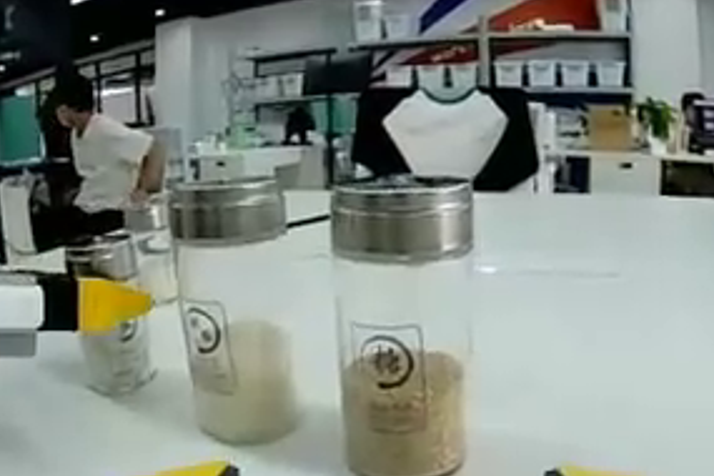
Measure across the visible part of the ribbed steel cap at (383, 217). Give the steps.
Physical size ≈ 5.0 cm
Edges: (331, 217), (472, 217)
Size in pixels = 472 − 331 = 141 px
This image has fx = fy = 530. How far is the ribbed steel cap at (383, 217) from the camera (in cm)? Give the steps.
Depth = focal length × physical size / size in pixels = 530 × 5.0 / 141 = 18.8 cm
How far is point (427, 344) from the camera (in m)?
0.188
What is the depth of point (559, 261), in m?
0.534
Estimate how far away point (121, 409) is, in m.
0.253
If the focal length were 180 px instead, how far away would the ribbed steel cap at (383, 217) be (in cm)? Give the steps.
Depth = focal length × physical size / size in pixels = 180 × 5.0 / 141 = 6.4 cm
